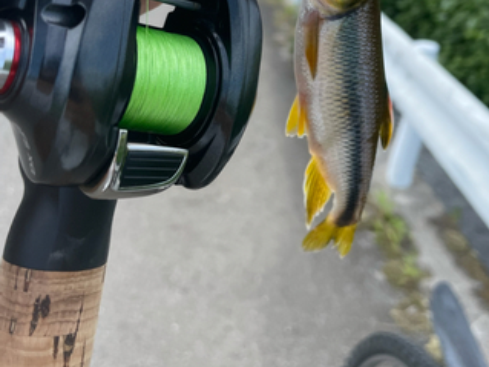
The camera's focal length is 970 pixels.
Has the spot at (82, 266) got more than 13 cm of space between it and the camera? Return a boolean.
True
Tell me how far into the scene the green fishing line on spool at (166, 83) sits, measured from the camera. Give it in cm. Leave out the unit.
28
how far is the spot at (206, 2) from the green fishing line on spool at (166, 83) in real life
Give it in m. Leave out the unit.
0.03
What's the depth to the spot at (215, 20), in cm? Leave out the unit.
29
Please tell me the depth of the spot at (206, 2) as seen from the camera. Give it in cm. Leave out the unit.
29
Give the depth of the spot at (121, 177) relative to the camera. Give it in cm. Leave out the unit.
27
